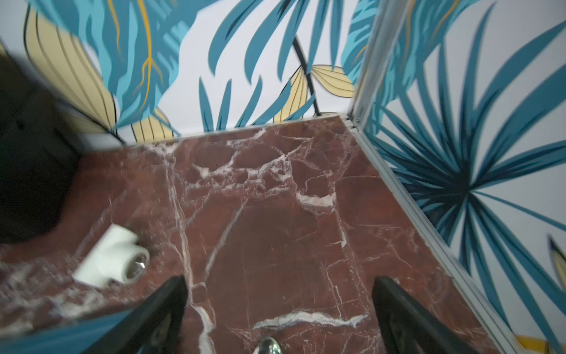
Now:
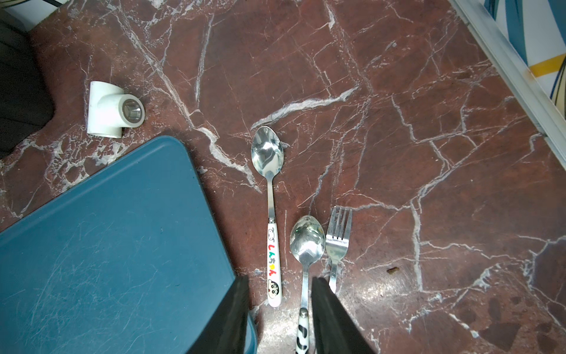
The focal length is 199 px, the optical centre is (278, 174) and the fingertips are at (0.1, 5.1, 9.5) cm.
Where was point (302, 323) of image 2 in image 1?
out of view
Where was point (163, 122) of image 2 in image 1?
[160, 284]
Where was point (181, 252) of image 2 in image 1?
out of view
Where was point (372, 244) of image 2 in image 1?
out of view
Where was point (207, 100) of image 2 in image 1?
[217, 276]
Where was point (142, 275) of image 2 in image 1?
out of view
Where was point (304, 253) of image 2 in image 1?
out of view
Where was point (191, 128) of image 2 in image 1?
[188, 303]
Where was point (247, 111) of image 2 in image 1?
[254, 304]
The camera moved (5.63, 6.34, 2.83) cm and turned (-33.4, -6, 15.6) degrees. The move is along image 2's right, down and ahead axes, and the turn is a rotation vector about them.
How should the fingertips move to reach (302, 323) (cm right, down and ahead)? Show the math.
In image 1: out of view, so can't triangulate
Estimated depth: about 20.9 cm
Right of the camera: about 2.5 cm
Down from the camera: about 14.6 cm
Offset = (right, down, depth) - fingertips = (2.5, 14.6, 20.9) - (0.1, 5.1, 9.5) = (2.4, 9.5, 11.4) cm
Between the fingers? no
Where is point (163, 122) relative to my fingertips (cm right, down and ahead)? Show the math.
In image 1: (160, 284)
Lens distortion: small, but non-square pixels can throw off triangulation
Estimated depth: about 26.7 cm
Right of the camera: about -15.6 cm
Down from the camera: about -6.5 cm
Offset = (right, down, depth) - fingertips = (-15.6, -6.5, 26.7) - (0.1, 5.1, 9.5) = (-15.7, -11.6, 17.2) cm
Between the fingers? no
